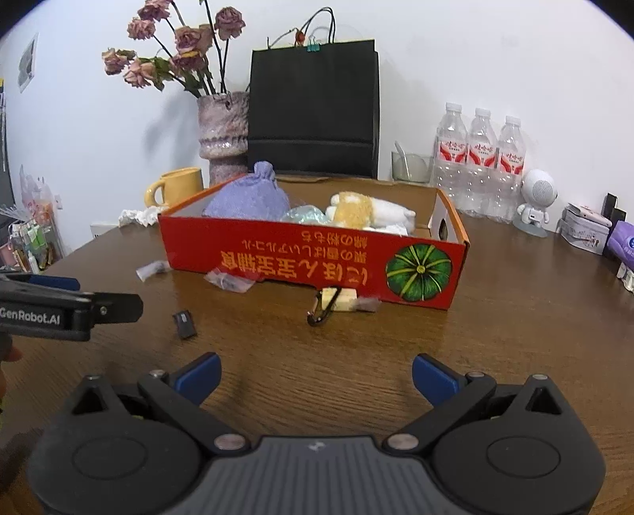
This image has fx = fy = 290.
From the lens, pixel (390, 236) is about 0.241 metres away.
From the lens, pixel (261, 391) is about 0.191 metres away.
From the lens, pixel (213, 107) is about 0.508 metres away.
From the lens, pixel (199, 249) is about 0.306 metres away.
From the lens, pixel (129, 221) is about 0.510 metres away.
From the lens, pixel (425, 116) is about 0.509 metres away.
